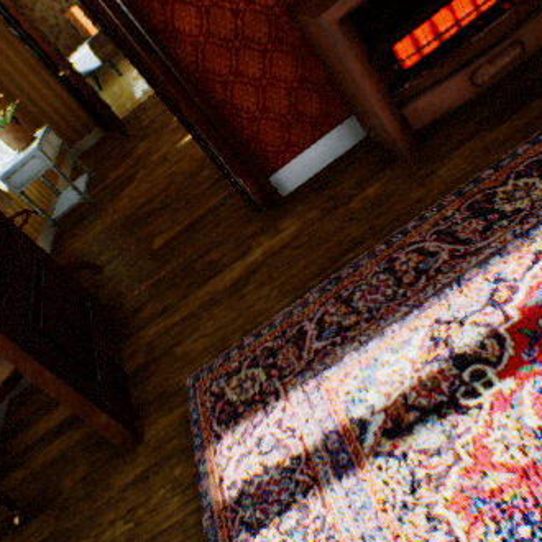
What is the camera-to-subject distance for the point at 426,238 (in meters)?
2.29

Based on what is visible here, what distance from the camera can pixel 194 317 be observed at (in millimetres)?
2939

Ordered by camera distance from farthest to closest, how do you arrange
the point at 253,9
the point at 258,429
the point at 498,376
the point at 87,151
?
the point at 87,151 → the point at 253,9 → the point at 258,429 → the point at 498,376

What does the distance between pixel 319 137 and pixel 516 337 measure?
1.74 metres

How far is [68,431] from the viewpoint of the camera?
2.91 meters

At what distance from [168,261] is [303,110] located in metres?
1.37

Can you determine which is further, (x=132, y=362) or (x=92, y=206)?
(x=92, y=206)

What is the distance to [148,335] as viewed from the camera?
3.09 metres

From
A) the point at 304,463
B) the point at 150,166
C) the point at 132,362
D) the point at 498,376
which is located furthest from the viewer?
the point at 150,166

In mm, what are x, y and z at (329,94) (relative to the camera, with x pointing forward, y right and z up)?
(2987, 326, 1033)

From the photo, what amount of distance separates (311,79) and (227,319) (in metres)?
1.42

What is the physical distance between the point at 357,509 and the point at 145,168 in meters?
4.26

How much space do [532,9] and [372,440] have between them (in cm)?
214

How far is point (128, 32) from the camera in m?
2.50

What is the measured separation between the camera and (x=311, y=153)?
315 centimetres

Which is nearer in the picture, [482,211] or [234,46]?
[482,211]

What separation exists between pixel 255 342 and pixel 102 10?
1789mm

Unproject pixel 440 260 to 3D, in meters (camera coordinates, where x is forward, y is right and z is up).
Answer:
(2.17, 0.66, 0.06)

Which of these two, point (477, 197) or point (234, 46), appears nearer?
point (477, 197)

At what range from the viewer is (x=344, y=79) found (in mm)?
2636

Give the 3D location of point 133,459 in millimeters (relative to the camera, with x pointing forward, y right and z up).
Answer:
(2469, -641, -841)

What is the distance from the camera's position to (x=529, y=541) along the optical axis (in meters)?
1.45

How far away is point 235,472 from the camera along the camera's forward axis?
2048 mm
